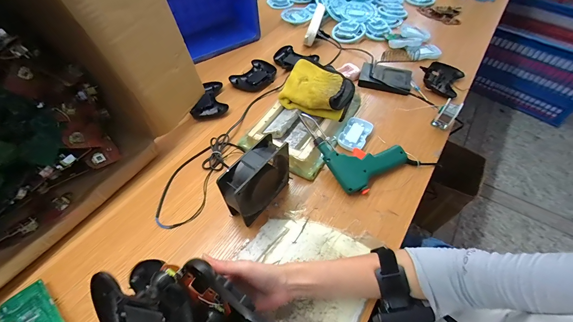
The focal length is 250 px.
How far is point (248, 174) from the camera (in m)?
0.402
